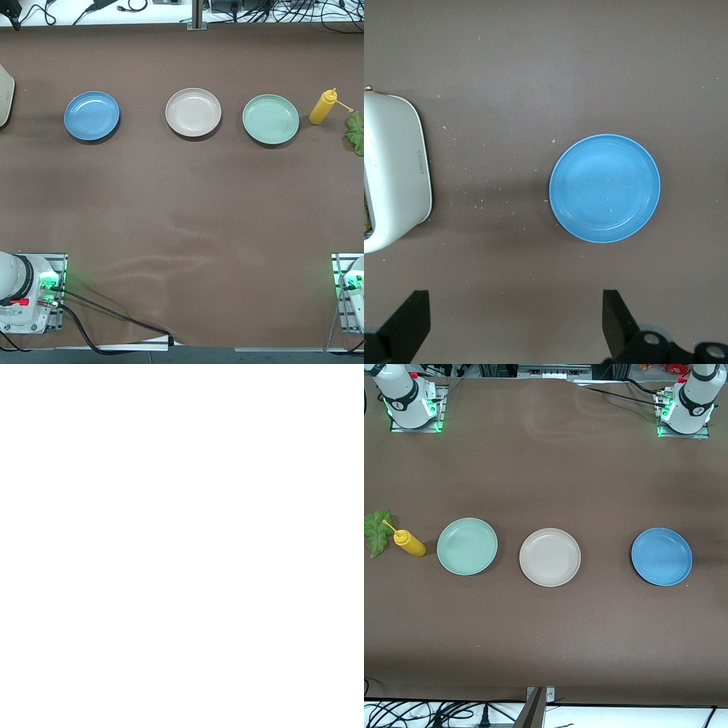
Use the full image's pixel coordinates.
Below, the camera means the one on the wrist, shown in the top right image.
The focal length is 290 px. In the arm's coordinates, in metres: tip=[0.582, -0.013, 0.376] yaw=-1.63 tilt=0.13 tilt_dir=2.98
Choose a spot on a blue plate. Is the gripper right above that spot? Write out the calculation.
Blue plate: at (605, 188)
Spot straight below the gripper: (532, 173)
Offset right in the image ≈ 0.134 m
Offset up in the image ≈ -0.028 m
Image right, in the arm's axes = (cos(yaw), sin(yaw)) = (cos(-1.63), sin(-1.63)) = (-0.059, -0.998)
Image up, in the arm's axes = (-sin(yaw), cos(yaw)) = (0.998, -0.059)
Move = offset right × image right + offset up × image up = 0.134 × (-0.059, -0.998) + (-0.028) × (0.998, -0.059) = (-0.036, -0.132) m
New position = tip + move = (0.582, -0.013) + (-0.036, -0.132) = (0.546, -0.145) m
Length of the move = √((-0.036)² + (-0.132)²) = 0.137 m
Lined up (within 0.02 m)? 0.137 ≥ 0.02, so no
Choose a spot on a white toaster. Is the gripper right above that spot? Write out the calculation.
White toaster: at (396, 168)
Spot straight below the gripper: (532, 173)
Offset right in the image ≈ -0.186 m
Offset up in the image ≈ 0.035 m
Image right, in the arm's axes = (cos(yaw), sin(yaw)) = (cos(-1.63), sin(-1.63)) = (-0.059, -0.998)
Image up, in the arm's axes = (-sin(yaw), cos(yaw)) = (0.998, -0.059)
Move = offset right × image right + offset up × image up = -0.186 × (-0.059, -0.998) + 0.035 × (0.998, -0.059) = (0.046, 0.184) m
New position = tip + move = (0.582, -0.013) + (0.046, 0.184) = (0.628, 0.171) m
Length of the move = √(0.046² + 0.184²) = 0.190 m
Lined up (within 0.02 m)? 0.190 ≥ 0.02, so no
